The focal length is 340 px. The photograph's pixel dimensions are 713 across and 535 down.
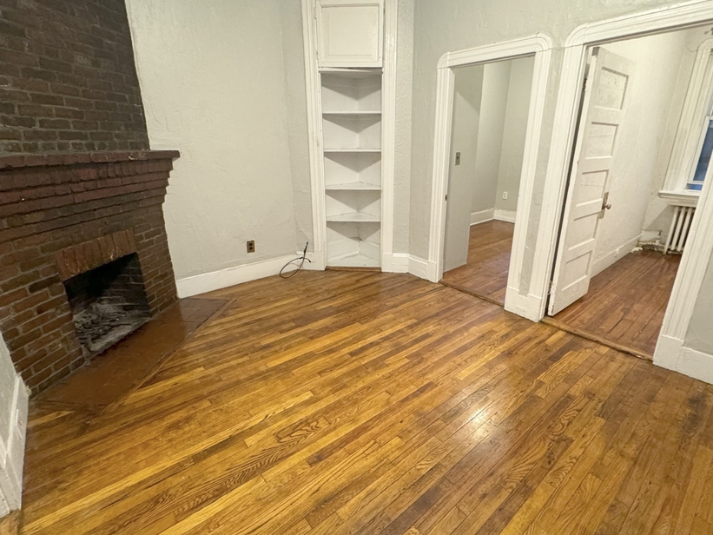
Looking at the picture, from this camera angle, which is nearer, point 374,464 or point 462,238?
point 374,464

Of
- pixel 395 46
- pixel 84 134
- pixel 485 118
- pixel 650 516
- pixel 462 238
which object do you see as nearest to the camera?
pixel 650 516

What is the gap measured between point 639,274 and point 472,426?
3.16 meters

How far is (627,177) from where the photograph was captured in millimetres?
3436

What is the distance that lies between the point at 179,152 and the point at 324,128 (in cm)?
144

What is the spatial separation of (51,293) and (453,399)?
2.38 meters

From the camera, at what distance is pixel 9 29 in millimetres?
1785

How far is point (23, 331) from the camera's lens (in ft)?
6.35

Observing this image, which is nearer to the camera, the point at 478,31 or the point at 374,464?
the point at 374,464

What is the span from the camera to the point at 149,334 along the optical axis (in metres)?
2.60

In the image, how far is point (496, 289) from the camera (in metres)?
3.24

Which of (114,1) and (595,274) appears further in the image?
(595,274)

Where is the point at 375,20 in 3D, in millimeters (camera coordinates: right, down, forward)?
(184, -2210, 2960)

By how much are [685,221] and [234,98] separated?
5.33 m

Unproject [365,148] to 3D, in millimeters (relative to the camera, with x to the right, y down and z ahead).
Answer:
(111, -1293, 3624)

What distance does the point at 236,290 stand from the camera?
3343 millimetres

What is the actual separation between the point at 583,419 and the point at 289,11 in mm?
3816

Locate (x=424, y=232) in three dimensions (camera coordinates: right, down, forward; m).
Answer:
(0.71, -0.37, 3.45)

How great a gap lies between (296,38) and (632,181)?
12.5ft

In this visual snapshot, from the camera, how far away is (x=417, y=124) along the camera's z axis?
3212mm

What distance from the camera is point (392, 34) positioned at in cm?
300

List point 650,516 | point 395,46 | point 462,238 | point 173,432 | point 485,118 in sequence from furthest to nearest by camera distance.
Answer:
point 485,118
point 462,238
point 395,46
point 173,432
point 650,516

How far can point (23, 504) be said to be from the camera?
1445mm
